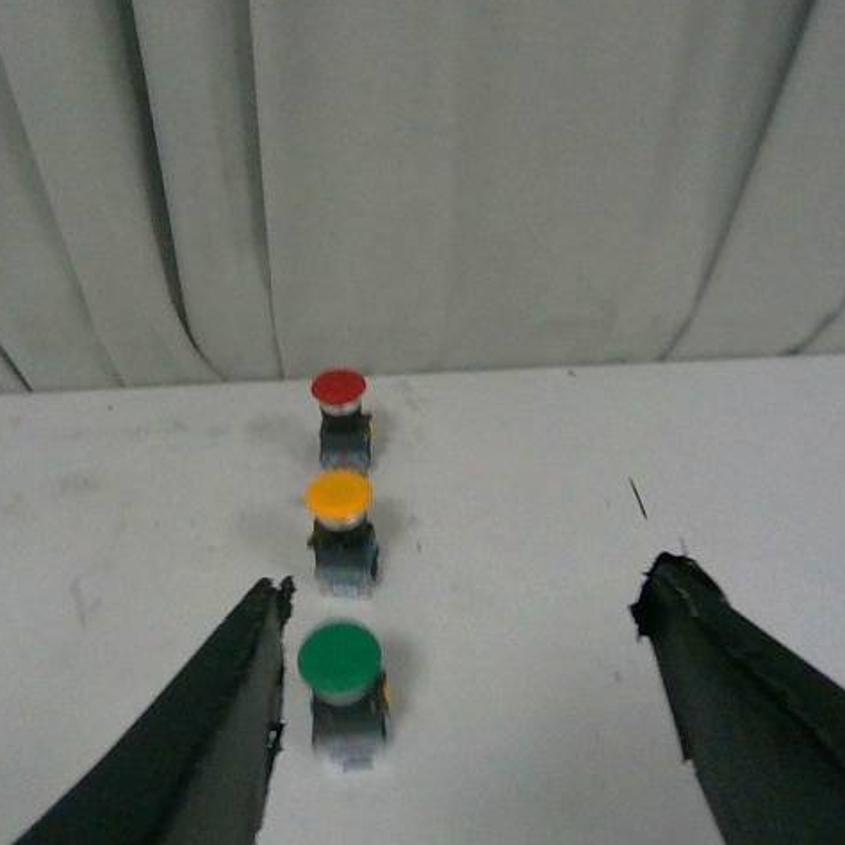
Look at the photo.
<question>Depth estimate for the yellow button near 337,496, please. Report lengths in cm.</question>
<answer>40.1</answer>
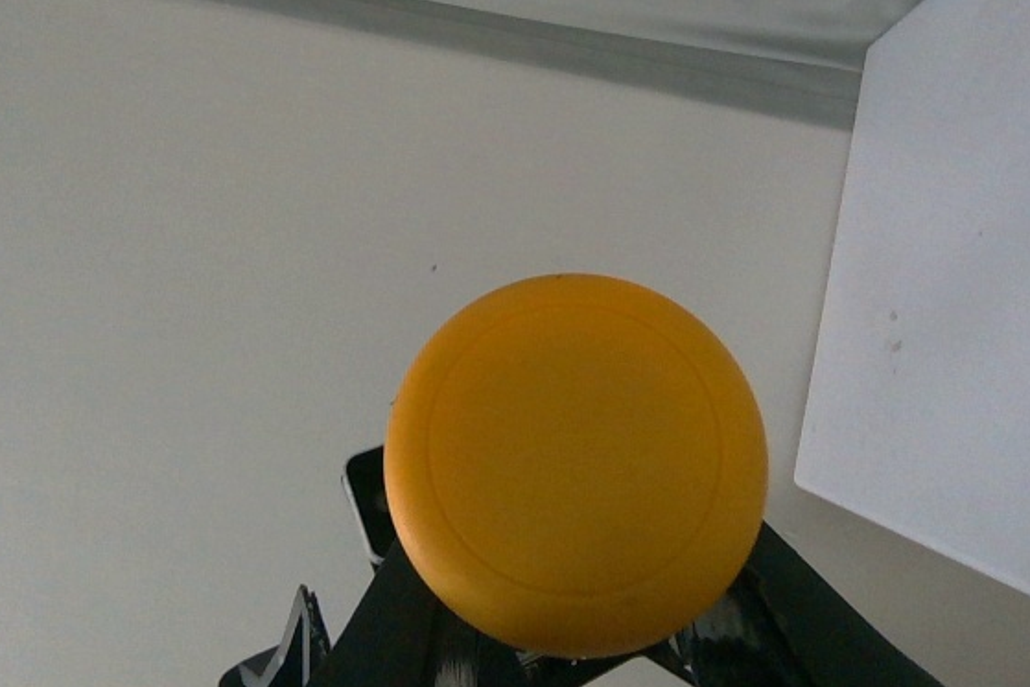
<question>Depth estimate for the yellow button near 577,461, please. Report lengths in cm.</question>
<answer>6.5</answer>
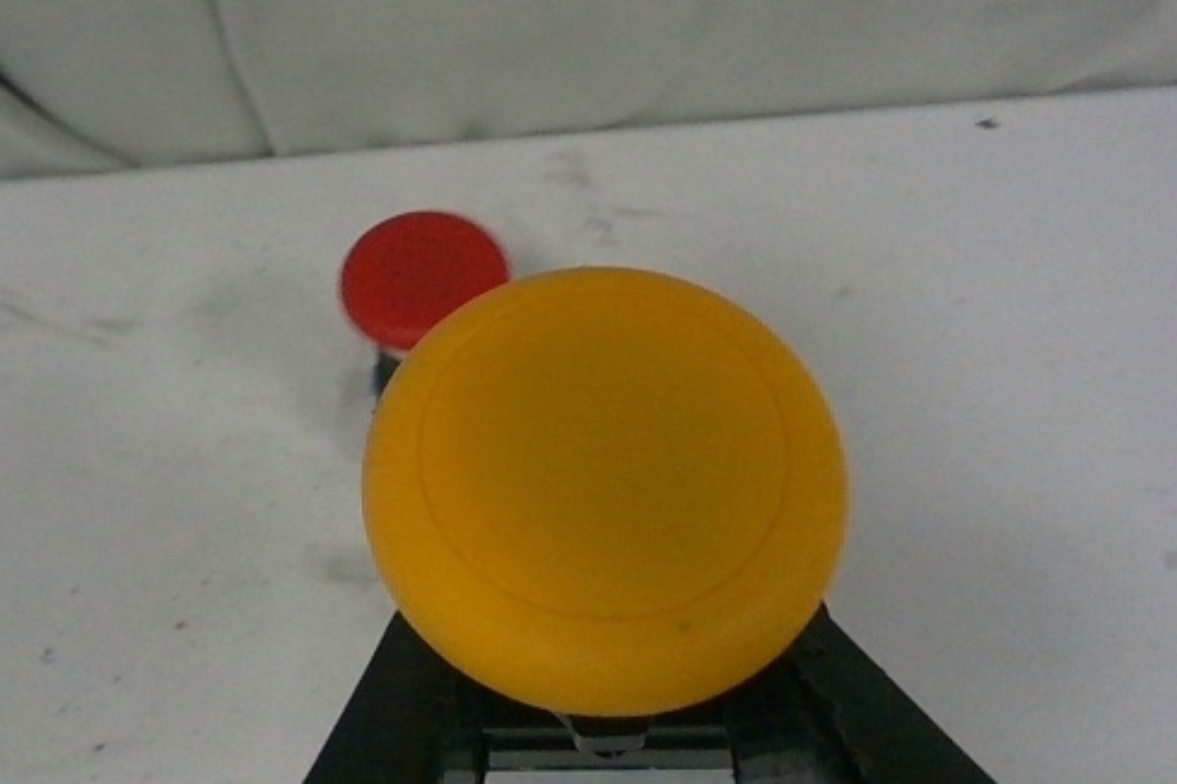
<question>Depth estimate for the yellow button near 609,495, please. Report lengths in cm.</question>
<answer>6.8</answer>
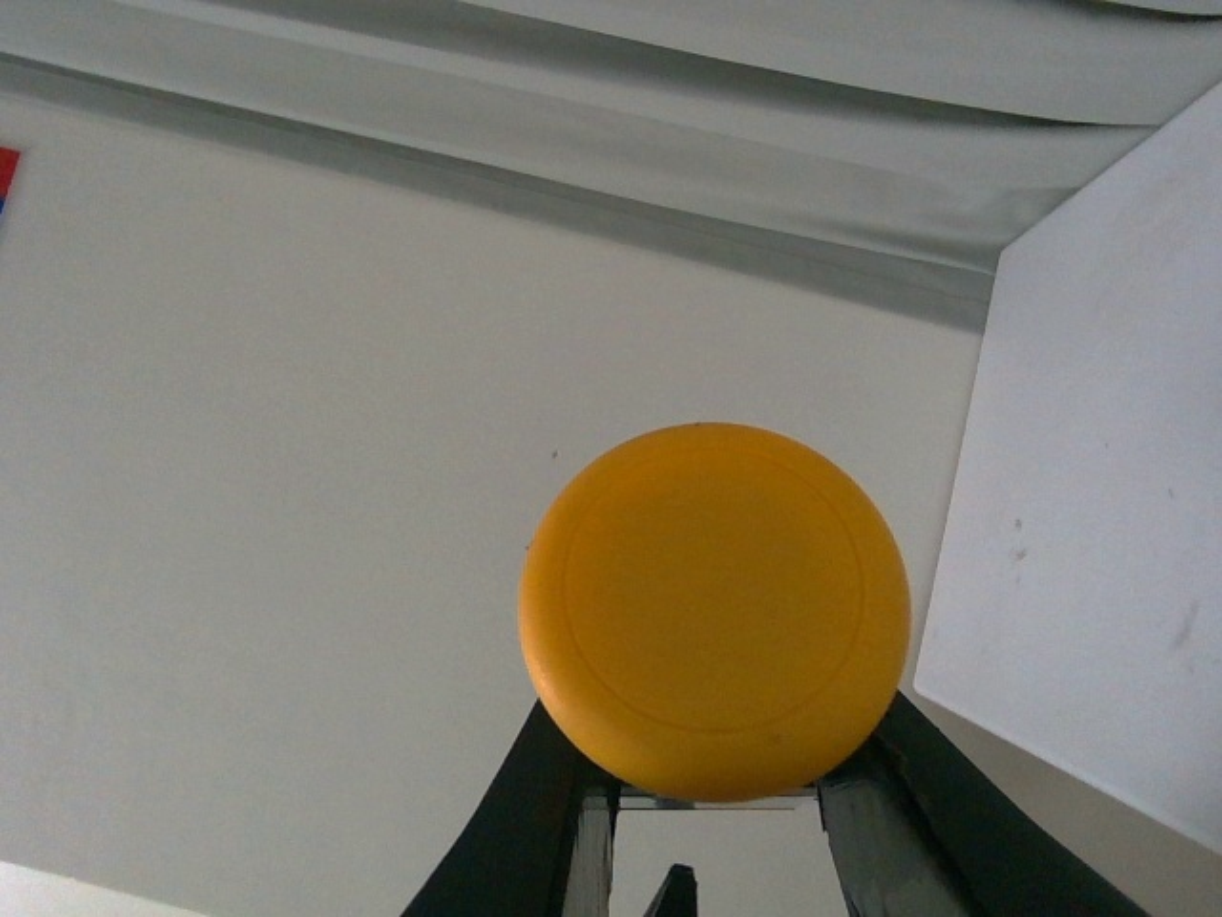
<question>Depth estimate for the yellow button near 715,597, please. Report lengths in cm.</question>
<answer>6.8</answer>
